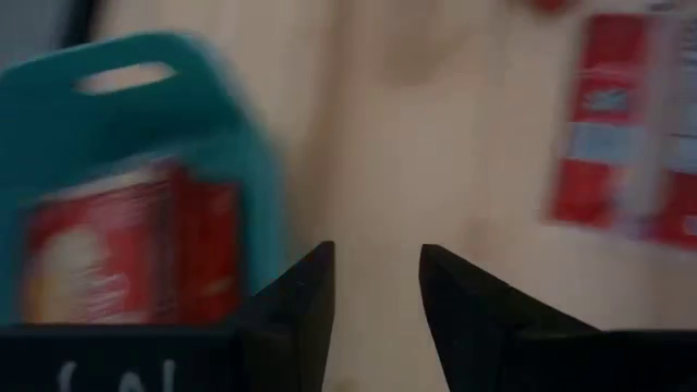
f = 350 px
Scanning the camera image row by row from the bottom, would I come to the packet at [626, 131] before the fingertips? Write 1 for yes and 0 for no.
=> 0
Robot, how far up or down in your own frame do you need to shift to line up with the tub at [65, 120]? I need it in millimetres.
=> up: 24 millimeters
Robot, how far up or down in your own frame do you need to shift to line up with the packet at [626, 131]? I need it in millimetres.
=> up: 14 millimeters
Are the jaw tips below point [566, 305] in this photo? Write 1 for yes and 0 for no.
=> 0
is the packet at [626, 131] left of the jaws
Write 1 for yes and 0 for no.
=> 0
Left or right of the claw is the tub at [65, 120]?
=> left
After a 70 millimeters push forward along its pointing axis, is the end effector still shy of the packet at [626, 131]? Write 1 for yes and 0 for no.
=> 1
